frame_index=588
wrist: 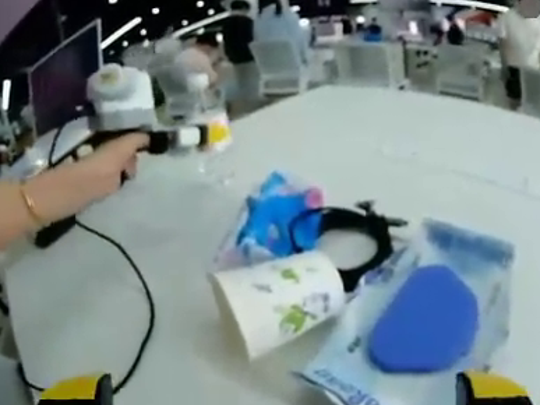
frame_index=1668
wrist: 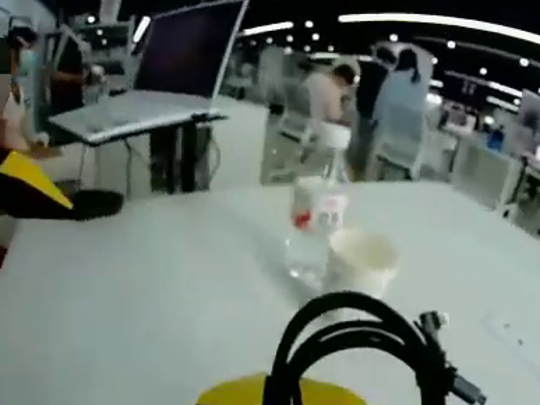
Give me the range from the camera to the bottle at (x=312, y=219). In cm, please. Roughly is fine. Its depth is about 30 cm.
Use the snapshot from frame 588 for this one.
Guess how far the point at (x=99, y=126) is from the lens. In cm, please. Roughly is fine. It's 28 cm away.
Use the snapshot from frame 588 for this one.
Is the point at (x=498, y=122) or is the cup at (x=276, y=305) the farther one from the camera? The point at (x=498, y=122) sits farther back.
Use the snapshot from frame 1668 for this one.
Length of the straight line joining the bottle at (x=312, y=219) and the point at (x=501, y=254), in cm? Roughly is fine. approx 48 cm
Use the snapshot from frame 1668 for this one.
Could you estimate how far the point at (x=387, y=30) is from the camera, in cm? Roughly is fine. Roughly 426 cm.
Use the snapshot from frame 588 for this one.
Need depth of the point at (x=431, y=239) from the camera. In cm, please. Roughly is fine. About 25 cm from the camera.
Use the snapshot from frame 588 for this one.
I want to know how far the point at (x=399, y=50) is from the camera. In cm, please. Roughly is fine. It's roughly 243 cm from the lens.
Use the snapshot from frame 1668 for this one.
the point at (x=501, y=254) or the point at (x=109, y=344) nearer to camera the point at (x=109, y=344)
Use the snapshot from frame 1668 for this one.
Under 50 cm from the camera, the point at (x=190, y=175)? No
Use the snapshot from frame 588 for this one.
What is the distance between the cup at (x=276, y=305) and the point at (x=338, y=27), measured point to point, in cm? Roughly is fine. I get 348 cm.
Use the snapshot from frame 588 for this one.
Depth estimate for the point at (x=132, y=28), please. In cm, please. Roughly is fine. 415 cm, roughly.
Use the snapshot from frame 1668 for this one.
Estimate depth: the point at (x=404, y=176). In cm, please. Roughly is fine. 222 cm or so.
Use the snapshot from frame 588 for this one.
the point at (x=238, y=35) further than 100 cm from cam Yes
